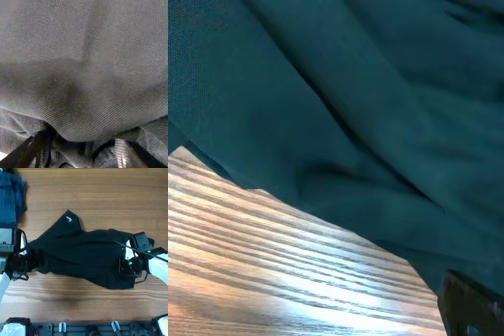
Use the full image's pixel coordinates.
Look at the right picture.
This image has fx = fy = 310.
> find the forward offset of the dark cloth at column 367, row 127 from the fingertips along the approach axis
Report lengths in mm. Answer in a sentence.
Depth-wise, along the approach, the dark cloth at column 367, row 127 lies in front of the fingers by 146mm.
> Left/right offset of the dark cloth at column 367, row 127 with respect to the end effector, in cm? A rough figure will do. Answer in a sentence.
The horizontal offset in the image from the tool tip to the dark cloth at column 367, row 127 is 6cm right.
